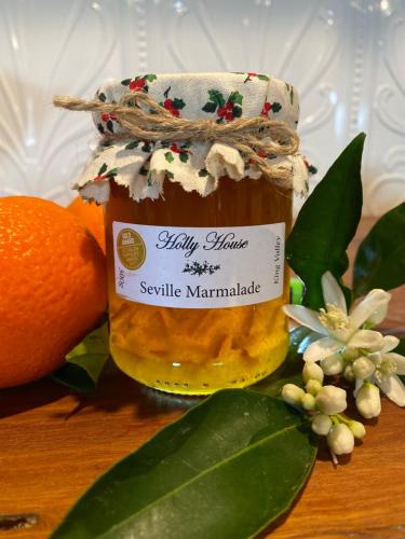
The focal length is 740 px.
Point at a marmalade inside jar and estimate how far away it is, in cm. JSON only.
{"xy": [198, 331], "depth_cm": 27.0}
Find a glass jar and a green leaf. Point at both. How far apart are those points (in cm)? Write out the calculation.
Glass jar: pixel (196, 235), depth ≈ 25.9 cm
Green leaf: pixel (327, 223), depth ≈ 28.0 cm
Gap in the image plane ≈ 5.0 cm
Depth gap = 28.0 − 25.9 = 2.1 cm
Total distance = √(gap in the image plane² + depth gap²) = √(5.0² + 2.1²) = 5.4 cm
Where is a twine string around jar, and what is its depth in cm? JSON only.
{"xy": [204, 130], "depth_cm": 24.7}
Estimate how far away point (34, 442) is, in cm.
26.1
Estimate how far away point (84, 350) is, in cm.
29.2
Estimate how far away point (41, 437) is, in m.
0.26
